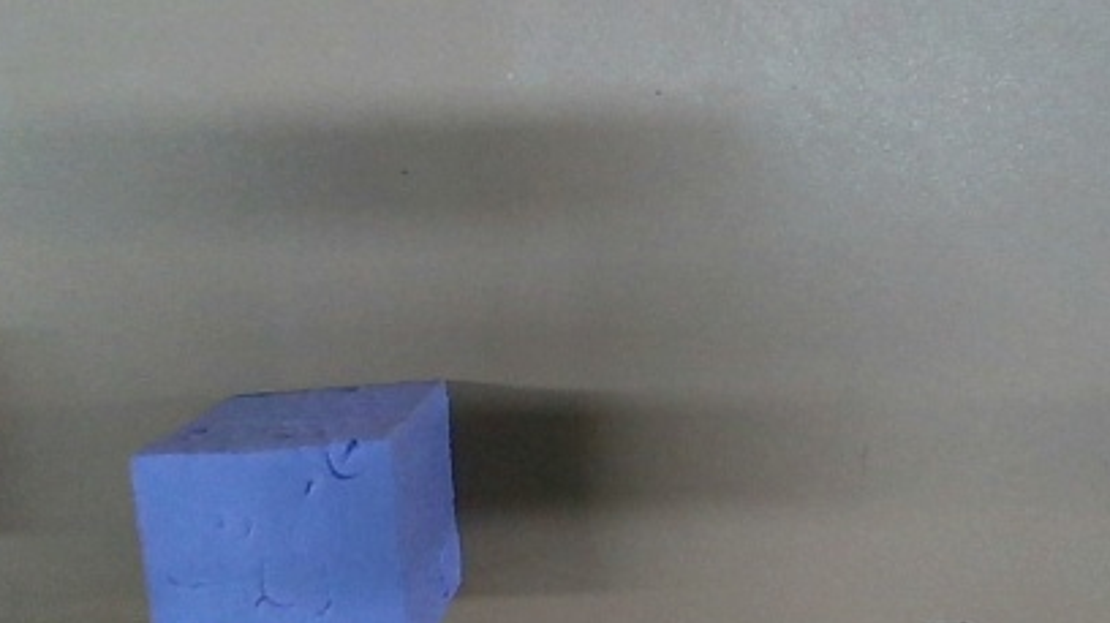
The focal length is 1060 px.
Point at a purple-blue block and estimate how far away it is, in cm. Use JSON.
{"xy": [292, 510], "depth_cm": 24.8}
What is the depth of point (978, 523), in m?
0.312
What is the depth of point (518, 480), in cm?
30.8
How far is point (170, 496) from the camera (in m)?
0.247
